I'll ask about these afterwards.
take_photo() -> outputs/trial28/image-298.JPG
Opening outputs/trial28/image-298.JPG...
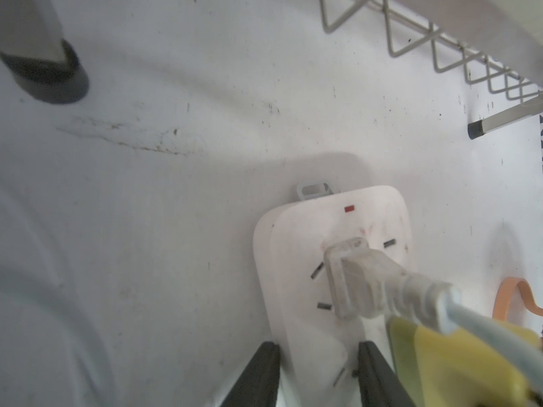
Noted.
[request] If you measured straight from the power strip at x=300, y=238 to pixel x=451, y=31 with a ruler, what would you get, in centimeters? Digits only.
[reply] 8.1
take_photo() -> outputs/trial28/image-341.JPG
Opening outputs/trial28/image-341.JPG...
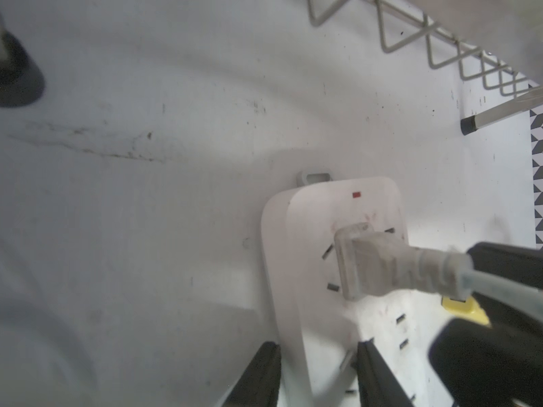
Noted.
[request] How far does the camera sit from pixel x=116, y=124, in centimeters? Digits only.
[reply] 8.8
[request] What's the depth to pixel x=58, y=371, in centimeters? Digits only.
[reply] 7.7
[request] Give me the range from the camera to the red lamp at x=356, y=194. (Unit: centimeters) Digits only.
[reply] 10.8
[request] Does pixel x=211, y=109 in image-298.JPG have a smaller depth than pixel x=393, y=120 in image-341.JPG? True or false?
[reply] True.
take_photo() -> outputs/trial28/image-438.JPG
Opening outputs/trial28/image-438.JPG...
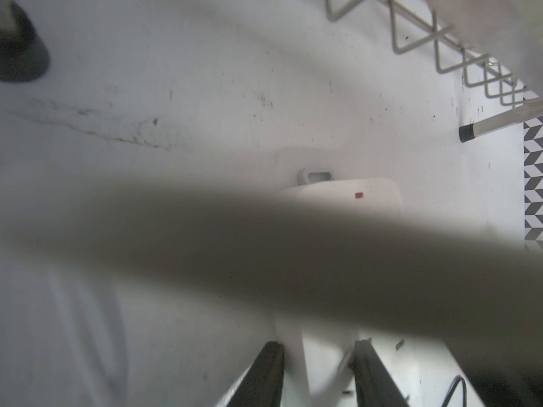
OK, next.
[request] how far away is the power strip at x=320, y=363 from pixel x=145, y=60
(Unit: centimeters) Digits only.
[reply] 12.1
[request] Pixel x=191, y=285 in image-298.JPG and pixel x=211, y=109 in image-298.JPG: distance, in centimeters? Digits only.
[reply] 7.2
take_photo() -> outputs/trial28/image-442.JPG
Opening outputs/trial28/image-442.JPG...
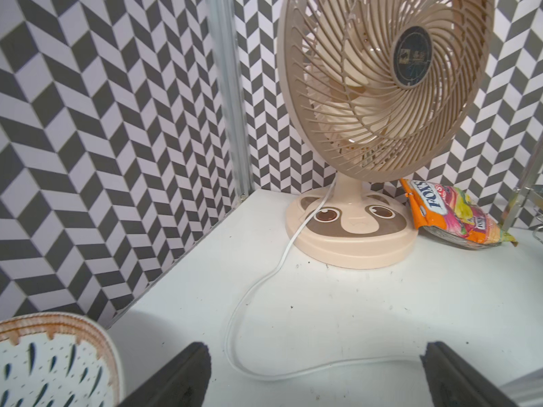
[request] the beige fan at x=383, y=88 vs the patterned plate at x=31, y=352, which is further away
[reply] beige fan
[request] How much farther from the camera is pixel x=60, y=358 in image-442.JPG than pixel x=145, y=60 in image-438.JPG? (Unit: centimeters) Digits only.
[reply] 10.3
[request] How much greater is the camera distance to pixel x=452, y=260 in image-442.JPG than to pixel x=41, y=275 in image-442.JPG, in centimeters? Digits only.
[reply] 5.1
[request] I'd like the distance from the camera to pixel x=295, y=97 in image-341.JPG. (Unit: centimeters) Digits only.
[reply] 12.5
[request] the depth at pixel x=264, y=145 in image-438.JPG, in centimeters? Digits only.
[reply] 11.1
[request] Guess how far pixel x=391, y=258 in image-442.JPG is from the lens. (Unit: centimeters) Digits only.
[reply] 30.1
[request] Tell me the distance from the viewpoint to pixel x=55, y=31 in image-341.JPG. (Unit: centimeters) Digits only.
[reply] 8.1
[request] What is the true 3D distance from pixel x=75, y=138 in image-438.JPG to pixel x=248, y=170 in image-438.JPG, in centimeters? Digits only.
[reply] 5.8
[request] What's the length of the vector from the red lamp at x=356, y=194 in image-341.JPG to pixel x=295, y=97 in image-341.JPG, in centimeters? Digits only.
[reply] 6.0
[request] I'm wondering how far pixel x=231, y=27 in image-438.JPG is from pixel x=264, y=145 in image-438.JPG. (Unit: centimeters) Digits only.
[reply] 4.9
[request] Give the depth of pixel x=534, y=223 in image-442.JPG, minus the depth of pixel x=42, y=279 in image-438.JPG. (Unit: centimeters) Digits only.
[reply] 28.6
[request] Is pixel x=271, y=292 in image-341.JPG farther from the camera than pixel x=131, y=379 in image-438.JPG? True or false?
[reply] True.
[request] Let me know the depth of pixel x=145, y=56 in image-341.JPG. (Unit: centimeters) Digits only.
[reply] 9.3
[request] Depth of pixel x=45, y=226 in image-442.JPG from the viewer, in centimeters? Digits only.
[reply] 24.8
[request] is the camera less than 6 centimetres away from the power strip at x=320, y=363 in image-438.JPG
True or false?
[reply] False.
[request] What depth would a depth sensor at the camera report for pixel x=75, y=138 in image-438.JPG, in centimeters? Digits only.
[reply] 7.9
